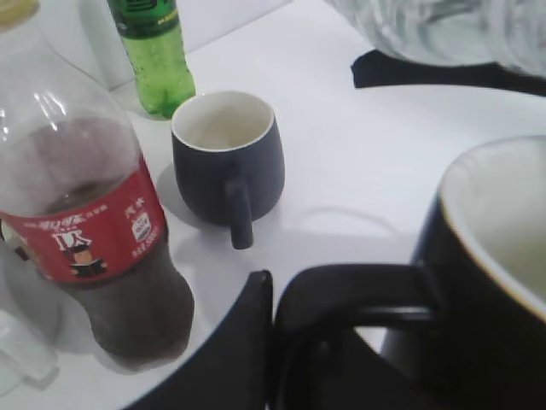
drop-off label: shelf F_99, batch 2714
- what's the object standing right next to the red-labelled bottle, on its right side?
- It's a dark mug with a pale inside and a handle.
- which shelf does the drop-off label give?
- Shelf F_99
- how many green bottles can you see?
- Just one
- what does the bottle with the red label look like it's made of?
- It looks like clear plastic.
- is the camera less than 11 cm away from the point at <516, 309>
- Yes.
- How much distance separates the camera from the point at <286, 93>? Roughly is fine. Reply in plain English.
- 48 cm from the camera.
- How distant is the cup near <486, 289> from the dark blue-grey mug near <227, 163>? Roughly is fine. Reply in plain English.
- Estimated: 24 cm.
